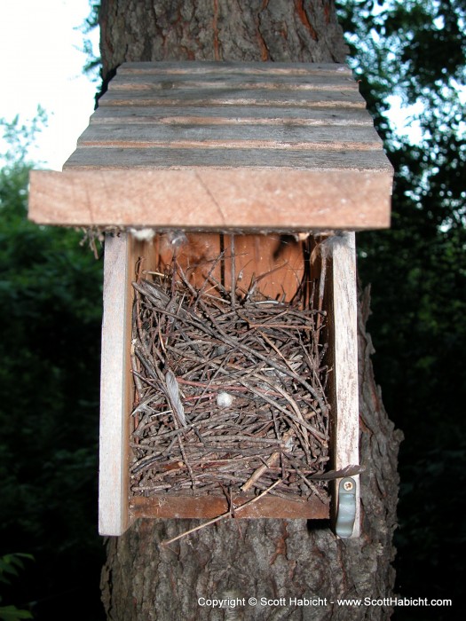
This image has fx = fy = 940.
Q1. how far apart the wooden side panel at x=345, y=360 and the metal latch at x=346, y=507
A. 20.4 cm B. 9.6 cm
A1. B.

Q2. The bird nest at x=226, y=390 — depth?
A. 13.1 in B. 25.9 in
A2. B.

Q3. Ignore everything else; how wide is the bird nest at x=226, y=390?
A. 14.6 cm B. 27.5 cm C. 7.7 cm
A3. A.

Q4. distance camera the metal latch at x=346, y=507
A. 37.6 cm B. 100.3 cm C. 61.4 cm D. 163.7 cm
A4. C.

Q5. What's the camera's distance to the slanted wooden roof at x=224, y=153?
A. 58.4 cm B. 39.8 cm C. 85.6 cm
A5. A.

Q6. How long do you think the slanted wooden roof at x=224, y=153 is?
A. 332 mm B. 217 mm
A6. B.

